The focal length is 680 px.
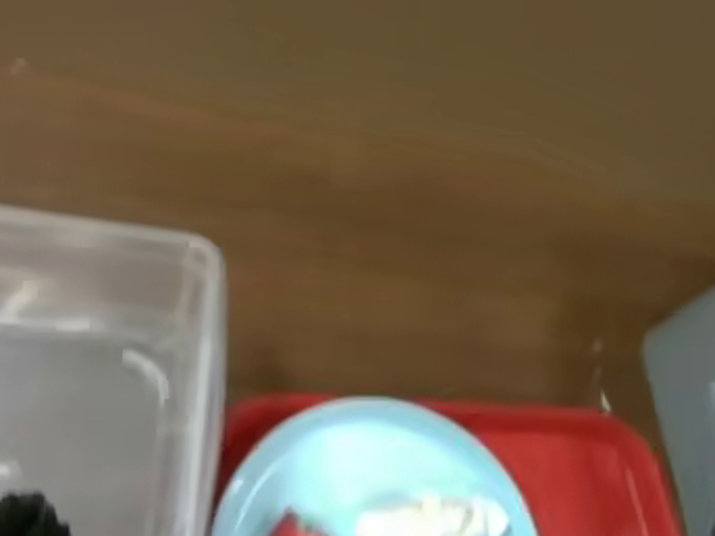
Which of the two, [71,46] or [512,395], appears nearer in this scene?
[512,395]

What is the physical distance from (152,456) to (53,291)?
106mm

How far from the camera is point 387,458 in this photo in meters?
0.400

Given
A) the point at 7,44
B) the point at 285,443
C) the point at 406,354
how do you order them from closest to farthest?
the point at 285,443, the point at 406,354, the point at 7,44

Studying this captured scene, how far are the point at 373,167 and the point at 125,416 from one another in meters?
0.269

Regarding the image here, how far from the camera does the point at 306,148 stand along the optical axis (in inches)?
21.00

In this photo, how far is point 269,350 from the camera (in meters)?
0.428

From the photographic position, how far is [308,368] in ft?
1.402

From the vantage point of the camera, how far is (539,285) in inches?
20.31

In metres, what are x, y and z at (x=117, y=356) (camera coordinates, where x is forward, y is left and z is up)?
(0.399, 0.140, -0.052)

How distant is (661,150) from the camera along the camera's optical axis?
59.4cm

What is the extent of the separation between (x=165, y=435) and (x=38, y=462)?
0.212ft

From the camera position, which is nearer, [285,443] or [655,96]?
[285,443]

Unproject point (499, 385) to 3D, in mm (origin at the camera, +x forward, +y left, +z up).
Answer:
(455, -98, -81)

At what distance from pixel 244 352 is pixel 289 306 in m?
0.046

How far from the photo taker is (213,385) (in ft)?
0.979

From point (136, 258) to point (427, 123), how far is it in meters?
0.303

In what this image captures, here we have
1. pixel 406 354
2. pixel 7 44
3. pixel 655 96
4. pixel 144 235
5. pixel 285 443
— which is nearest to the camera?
pixel 144 235

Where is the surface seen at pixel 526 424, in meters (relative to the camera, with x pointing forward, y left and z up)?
(0.436, -0.111, -0.103)

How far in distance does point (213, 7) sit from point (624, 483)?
0.427 m

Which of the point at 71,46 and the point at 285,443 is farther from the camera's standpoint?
the point at 71,46

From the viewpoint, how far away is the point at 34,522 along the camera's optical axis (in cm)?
8.9

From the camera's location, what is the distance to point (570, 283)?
1.725 ft
